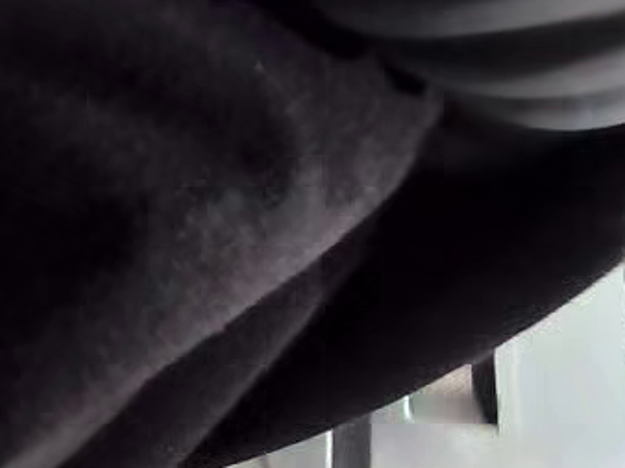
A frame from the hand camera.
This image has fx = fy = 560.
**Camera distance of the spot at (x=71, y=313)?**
Roughly 0.063m from the viewpoint.

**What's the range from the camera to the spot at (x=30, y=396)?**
Around 0.060m.

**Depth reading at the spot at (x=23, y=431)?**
Its depth is about 0.059m.

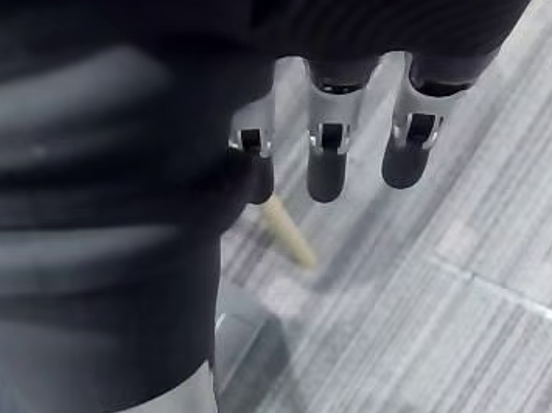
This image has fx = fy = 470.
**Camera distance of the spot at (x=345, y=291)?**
Roughly 0.642m from the viewpoint.

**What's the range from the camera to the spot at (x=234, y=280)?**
Around 0.710m.

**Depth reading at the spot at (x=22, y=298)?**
Its depth is about 0.049m.

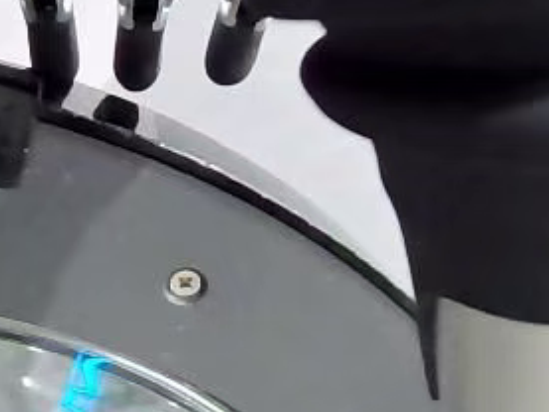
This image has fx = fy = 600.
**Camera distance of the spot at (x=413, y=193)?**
Roughly 0.061m from the viewpoint.

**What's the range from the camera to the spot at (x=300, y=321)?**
Around 0.146m.

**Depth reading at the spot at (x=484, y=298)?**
Its depth is about 0.062m.

